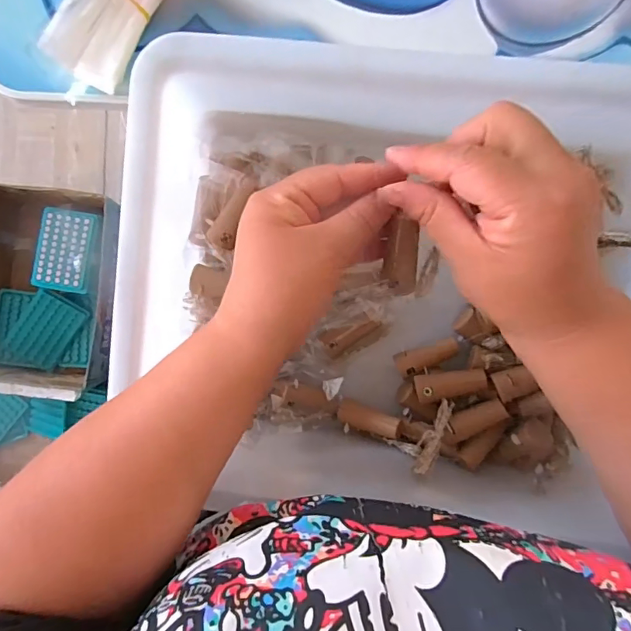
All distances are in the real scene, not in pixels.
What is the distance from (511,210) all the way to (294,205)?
10.1 cm

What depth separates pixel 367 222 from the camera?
9.93 inches

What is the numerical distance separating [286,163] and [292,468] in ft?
0.736

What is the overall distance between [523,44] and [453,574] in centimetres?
34.4

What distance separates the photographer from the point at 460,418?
0.361m

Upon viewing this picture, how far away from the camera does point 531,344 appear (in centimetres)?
26.3

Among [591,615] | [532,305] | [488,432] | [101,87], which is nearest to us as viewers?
[591,615]

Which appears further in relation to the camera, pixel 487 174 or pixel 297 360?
pixel 297 360

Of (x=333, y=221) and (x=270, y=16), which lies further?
(x=270, y=16)

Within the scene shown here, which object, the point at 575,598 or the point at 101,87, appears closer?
the point at 575,598

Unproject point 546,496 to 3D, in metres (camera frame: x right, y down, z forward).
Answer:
(0.154, 0.122, 0.343)

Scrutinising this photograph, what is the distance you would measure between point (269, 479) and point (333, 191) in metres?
0.207

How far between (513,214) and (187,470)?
0.653 feet

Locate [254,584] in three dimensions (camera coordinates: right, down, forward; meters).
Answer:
(-0.028, 0.117, 0.206)

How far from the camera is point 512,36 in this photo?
1.143 ft

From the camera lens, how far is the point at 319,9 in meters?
0.348

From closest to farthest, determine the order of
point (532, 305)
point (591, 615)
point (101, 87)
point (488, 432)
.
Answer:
point (591, 615) < point (532, 305) < point (101, 87) < point (488, 432)

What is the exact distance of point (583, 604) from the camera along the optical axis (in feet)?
0.688

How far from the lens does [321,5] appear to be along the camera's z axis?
1.140 feet

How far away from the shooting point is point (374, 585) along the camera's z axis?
212 mm

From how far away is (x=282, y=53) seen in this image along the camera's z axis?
27.0cm

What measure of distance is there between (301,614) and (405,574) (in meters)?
0.052

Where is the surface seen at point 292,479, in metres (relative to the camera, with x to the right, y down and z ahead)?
(-0.018, 0.116, 0.339)
